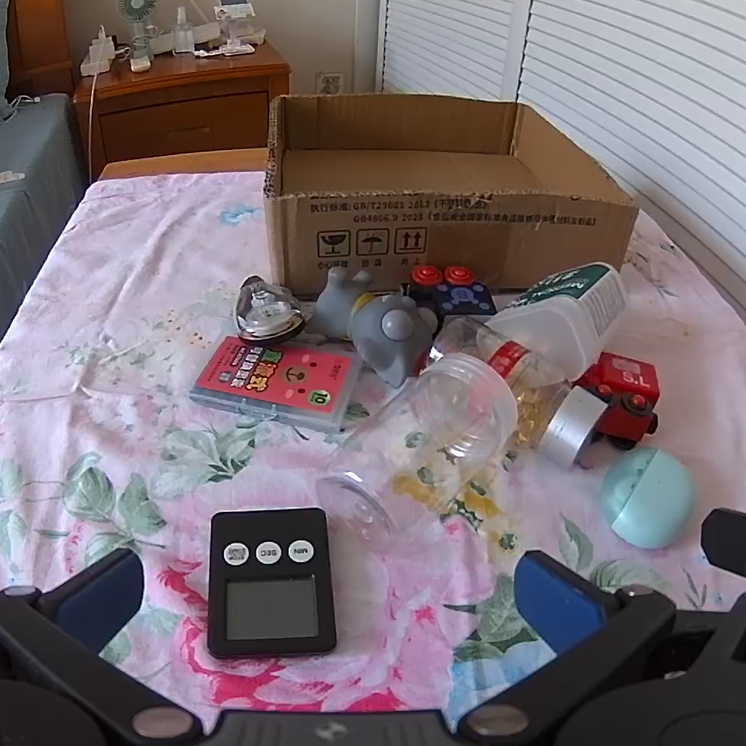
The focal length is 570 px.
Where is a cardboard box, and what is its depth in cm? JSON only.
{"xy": [496, 207], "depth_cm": 32.8}
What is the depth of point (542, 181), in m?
0.480
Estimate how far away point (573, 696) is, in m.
0.063
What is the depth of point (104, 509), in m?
0.264
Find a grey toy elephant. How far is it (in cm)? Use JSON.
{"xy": [389, 332], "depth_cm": 29.3}
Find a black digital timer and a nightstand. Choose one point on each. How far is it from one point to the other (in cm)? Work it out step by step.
Black digital timer: at (270, 574), depth ≈ 23.3 cm
Nightstand: at (190, 104), depth ≈ 107.6 cm
Difference across the image ≈ 79.8 cm
Depth difference = 107.6 - 23.3 = 84.3 cm
Straight-line distance = √(difference across the image² + depth difference²) = √(79.8² + 84.3²) = 116.1 cm
